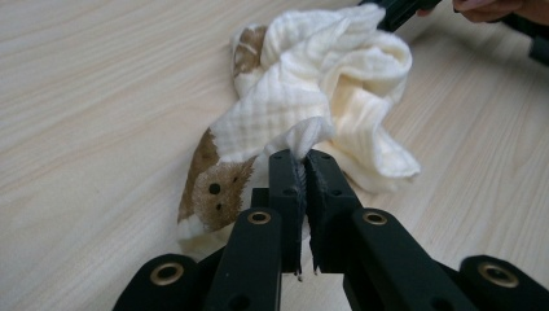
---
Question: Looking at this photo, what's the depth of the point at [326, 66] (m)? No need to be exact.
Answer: 0.15 m

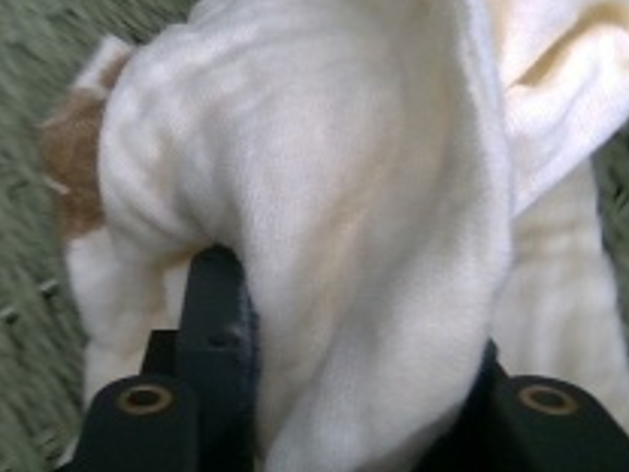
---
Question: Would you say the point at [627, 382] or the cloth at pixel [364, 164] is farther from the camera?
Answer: the point at [627, 382]

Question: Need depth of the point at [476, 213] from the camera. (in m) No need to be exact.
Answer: 0.07 m

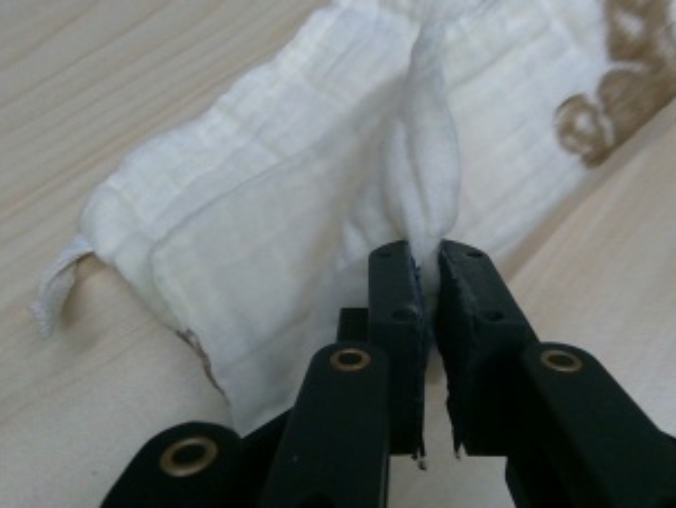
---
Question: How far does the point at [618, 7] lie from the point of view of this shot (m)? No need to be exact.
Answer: 0.14 m

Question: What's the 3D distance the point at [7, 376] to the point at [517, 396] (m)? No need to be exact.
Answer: 0.13 m

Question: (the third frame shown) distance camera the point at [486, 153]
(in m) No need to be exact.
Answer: 0.12 m

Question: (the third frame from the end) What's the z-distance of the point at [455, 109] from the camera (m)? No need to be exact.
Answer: 0.22 m

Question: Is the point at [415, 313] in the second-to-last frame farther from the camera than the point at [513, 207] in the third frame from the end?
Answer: no

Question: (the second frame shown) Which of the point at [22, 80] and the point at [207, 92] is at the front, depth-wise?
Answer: the point at [207, 92]

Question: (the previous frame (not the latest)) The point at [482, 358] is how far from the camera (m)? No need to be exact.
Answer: 0.08 m

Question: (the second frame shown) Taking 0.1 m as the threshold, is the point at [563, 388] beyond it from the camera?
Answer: no

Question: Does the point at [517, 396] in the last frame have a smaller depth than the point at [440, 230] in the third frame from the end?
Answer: yes

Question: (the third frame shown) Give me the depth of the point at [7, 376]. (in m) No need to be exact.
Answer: 0.13 m

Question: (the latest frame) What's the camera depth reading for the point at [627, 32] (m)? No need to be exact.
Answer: 0.14 m

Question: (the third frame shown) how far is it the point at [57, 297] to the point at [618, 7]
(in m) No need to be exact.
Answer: 0.18 m

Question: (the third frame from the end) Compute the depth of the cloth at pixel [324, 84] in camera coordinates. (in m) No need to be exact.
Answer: 0.16 m

